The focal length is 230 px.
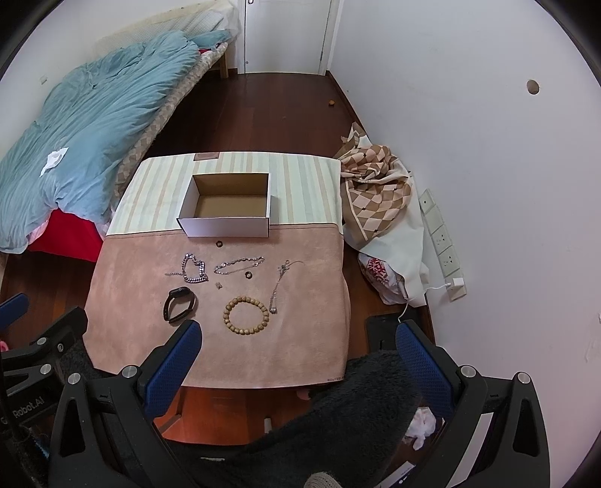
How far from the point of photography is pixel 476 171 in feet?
1.769

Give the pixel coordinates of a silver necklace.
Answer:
[278,287]

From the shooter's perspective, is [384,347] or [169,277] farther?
[384,347]

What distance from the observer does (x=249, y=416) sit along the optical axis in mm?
668

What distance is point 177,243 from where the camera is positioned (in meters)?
0.453

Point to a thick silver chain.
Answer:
(193, 268)

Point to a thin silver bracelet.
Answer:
(238, 262)

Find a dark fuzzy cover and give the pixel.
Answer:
[338, 405]

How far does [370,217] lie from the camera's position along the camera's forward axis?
86.0cm

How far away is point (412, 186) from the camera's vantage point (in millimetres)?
885

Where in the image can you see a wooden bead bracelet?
(246, 315)

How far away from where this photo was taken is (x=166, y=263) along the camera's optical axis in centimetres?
43.0

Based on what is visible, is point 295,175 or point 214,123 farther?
point 214,123

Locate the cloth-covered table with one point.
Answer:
[131, 300]

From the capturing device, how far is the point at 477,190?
0.551m

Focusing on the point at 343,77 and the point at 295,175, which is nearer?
the point at 295,175

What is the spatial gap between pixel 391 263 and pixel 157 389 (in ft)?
2.608

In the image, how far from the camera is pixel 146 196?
0.500 metres

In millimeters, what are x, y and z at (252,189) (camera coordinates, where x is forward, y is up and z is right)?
(511, 150, -107)

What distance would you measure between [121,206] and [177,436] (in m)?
0.821

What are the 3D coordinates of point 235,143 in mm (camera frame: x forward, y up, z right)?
(1281, 687, -392)

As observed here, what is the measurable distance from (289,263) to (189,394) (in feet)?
2.166

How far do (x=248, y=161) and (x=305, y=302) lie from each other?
403 millimetres
